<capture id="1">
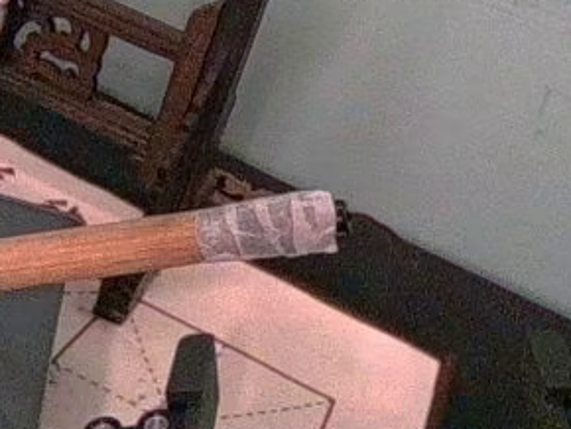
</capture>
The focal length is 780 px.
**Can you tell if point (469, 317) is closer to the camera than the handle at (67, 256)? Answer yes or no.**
No.

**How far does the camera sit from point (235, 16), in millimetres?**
296 millimeters.

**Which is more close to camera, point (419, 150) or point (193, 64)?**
Point (193, 64).

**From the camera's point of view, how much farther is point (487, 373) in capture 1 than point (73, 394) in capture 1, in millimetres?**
85 millimeters.

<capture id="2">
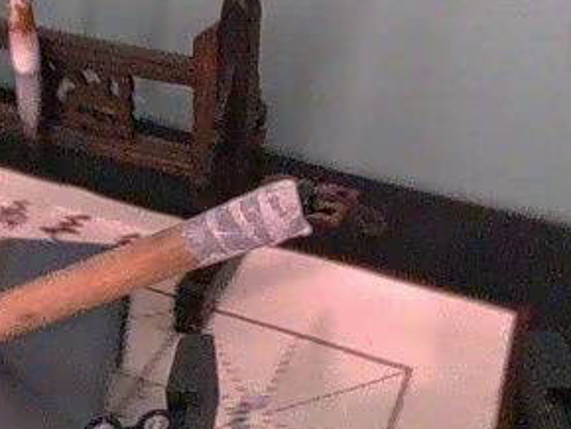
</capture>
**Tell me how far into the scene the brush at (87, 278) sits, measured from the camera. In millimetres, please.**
223 millimeters.

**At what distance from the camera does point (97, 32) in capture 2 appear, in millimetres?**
490 millimeters.

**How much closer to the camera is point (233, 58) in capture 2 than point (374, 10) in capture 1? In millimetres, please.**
75 millimeters.

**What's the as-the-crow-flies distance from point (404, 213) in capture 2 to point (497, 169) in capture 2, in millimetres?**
59 millimeters.

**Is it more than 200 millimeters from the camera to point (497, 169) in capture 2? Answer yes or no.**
Yes.

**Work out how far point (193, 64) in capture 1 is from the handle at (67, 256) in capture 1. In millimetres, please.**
135 millimeters.

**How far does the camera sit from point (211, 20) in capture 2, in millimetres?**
453 millimeters.

